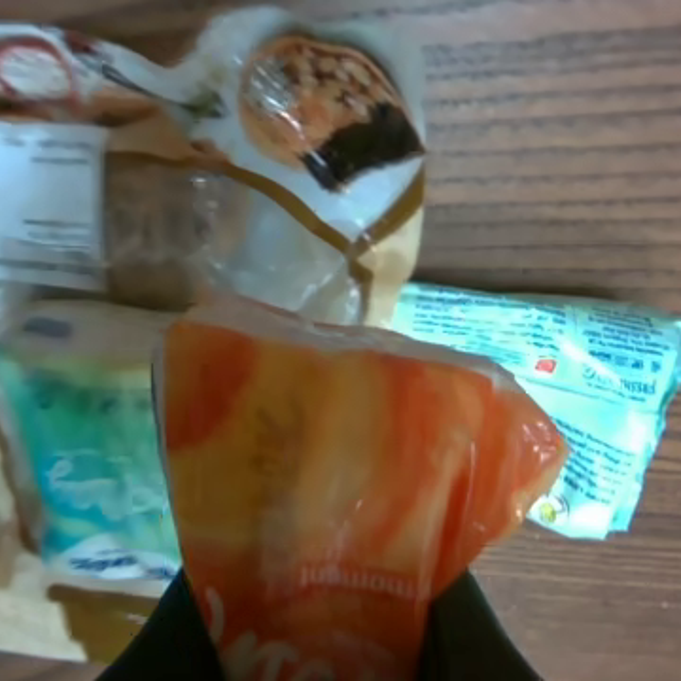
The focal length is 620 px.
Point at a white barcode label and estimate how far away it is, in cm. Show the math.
Location: (12, 173)
Endpoints: (9, 278), (15, 123)
Apparent size = √((15 - 9)² + (278 - 123)²) = 155 px
Real size ≈ 3.8 cm
Depth = focal length × real size / apparent size = 620 × 3.8 / 155 = 15.2 cm
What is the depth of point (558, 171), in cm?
17.6
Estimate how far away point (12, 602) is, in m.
0.21
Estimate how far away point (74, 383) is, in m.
0.13
